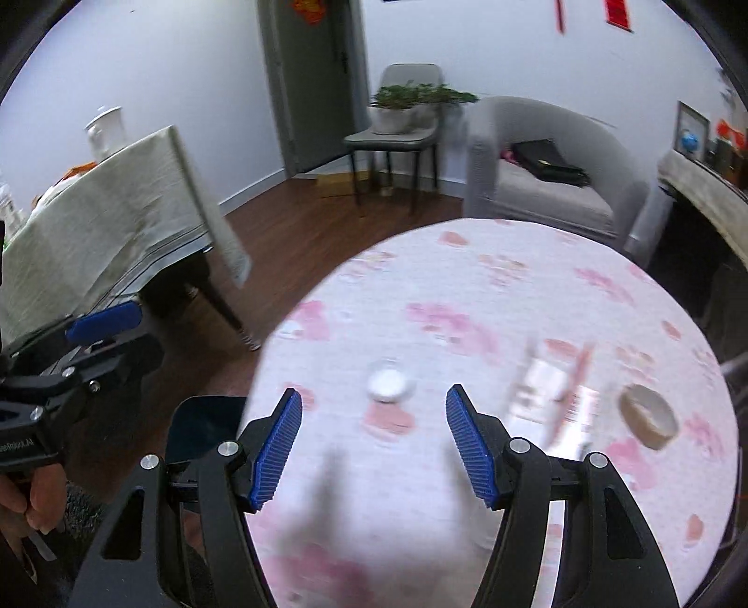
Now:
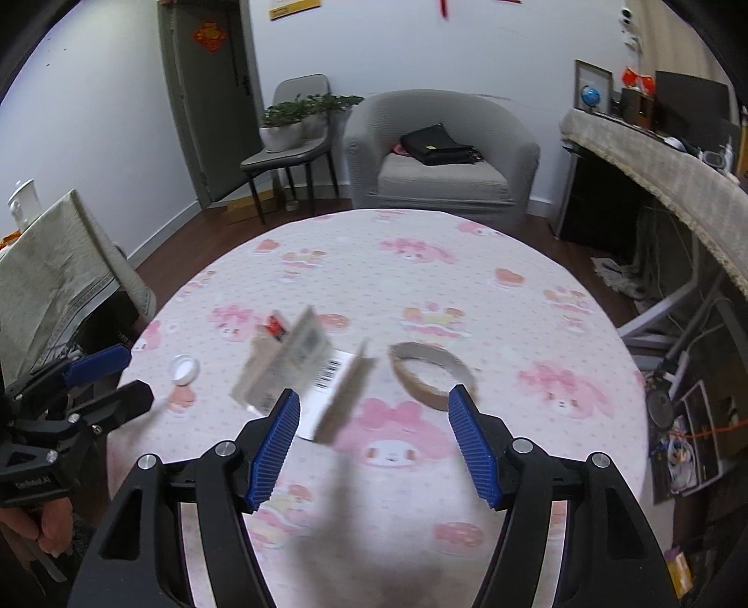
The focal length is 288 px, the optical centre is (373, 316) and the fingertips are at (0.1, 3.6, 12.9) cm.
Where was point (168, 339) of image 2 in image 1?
[343, 331]
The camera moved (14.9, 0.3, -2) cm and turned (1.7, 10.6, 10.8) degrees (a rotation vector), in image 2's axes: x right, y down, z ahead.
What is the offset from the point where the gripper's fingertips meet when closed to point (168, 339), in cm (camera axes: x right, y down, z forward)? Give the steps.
Same point in image 1: (343, 331)
Lens distortion: too large to triangulate
Depth ≈ 23.9 cm
Right of the camera ≈ -20.9 cm
Down from the camera ≈ 2.4 cm
Offset = (right, down, depth) - fingertips = (-20.9, 2.4, 23.9) - (0.1, 3.6, 12.9) = (-21.0, -1.2, 11.0) cm
Between the fingers? no
